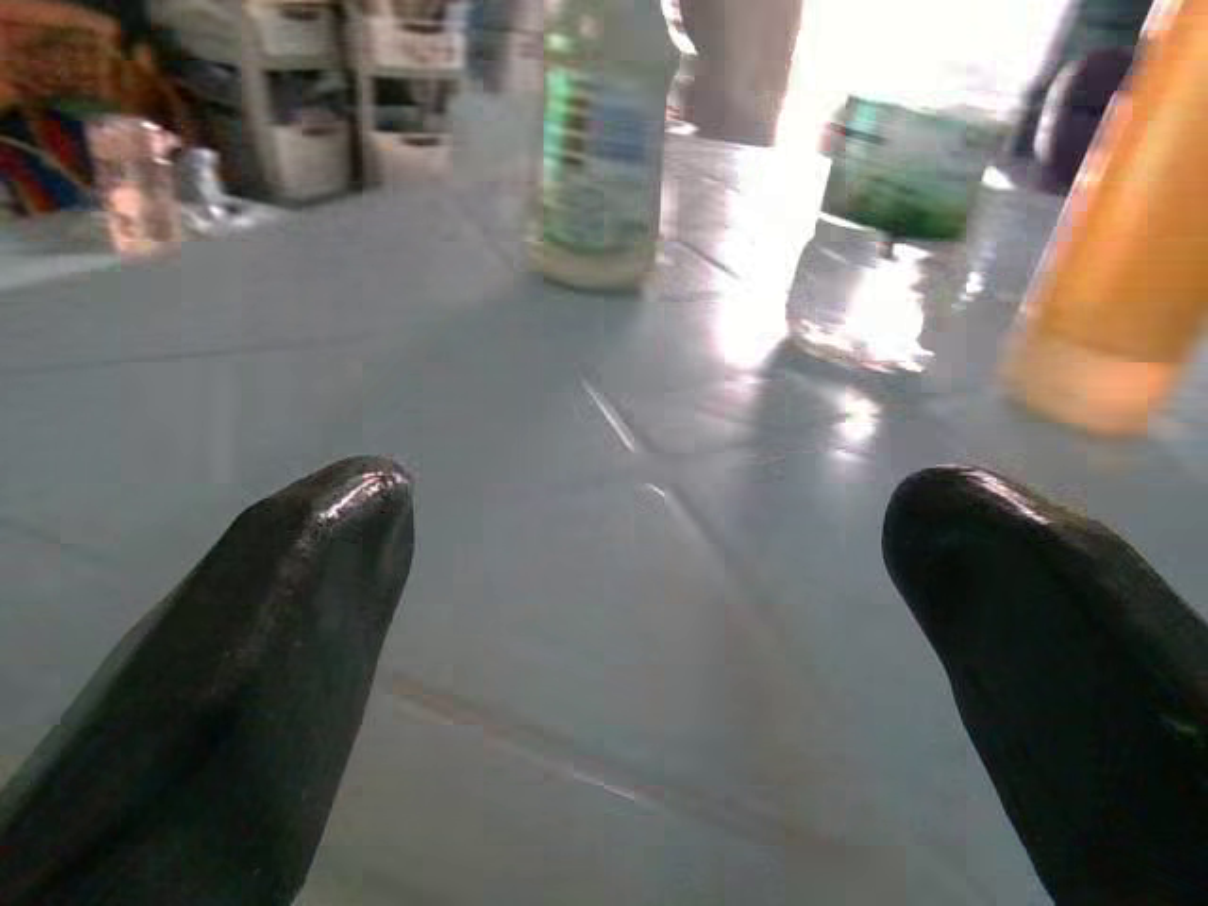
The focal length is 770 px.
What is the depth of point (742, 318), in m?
0.327
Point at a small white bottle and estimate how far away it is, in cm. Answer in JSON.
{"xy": [610, 51], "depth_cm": 30.3}
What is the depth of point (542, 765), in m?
0.129
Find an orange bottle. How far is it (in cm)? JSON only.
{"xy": [1101, 348], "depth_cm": 27.5}
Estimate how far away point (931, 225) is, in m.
0.279
